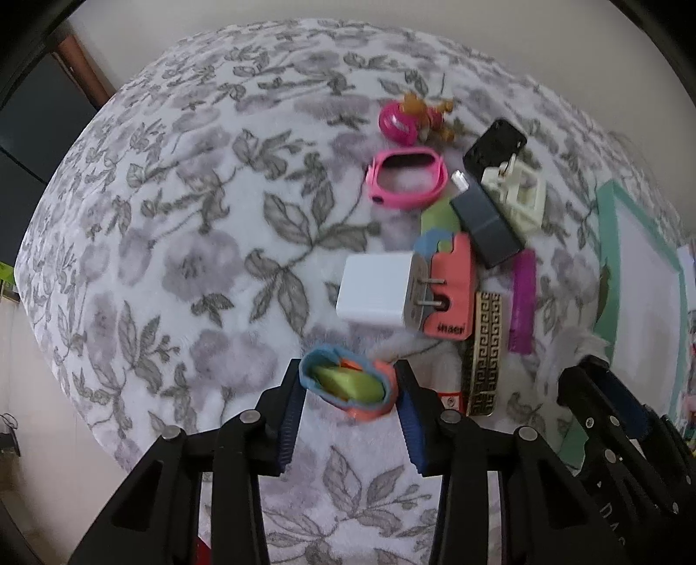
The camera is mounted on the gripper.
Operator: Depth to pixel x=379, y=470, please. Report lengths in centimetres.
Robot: Estimated at 14.8 centimetres.
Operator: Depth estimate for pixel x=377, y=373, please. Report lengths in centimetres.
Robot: Around 9.9 centimetres.
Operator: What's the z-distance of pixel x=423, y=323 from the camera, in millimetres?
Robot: 149 millimetres, roughly.
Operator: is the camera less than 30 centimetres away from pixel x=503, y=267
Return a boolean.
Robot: True
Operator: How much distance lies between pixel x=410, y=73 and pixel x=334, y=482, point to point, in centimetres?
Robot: Around 40.2 centimetres, point to point.
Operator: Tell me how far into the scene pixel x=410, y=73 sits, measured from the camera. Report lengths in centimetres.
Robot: The depth is 22.4 centimetres.
